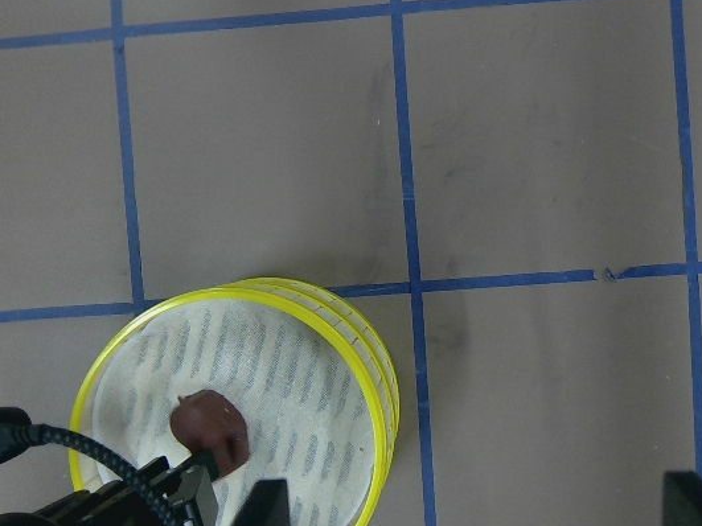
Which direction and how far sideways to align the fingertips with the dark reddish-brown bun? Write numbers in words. left six inches
